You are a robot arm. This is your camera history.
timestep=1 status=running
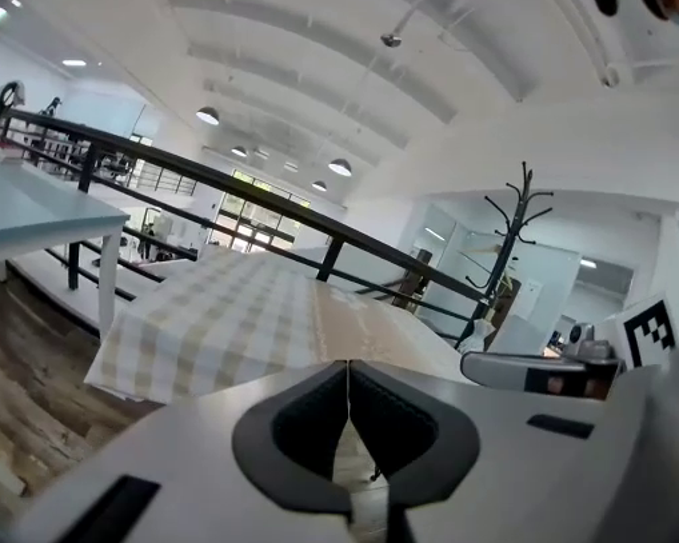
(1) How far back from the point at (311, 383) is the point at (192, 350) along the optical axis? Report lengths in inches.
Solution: 8.6
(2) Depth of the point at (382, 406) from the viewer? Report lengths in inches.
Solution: 3.1
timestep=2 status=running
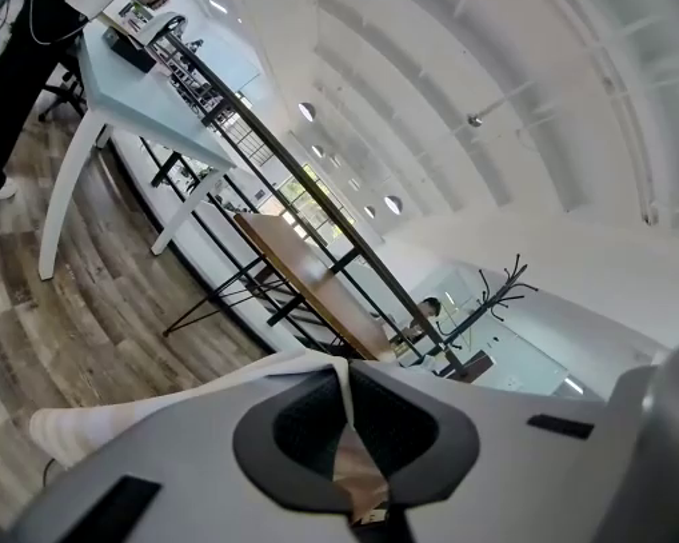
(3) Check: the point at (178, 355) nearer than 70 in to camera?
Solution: Yes.
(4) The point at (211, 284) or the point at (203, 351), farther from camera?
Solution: point at (211, 284)
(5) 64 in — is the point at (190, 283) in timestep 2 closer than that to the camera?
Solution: Yes.
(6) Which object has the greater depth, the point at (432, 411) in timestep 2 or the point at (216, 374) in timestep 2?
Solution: point at (216, 374) in timestep 2
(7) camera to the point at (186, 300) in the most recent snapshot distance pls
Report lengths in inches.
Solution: 38.5
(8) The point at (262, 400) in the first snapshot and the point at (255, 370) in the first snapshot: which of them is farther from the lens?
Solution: point at (255, 370) in the first snapshot
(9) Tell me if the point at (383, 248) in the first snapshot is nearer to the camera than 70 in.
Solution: Yes.
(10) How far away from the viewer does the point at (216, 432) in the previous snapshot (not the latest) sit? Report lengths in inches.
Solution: 1.9
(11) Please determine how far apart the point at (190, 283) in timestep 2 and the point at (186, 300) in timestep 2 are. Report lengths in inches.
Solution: 5.7
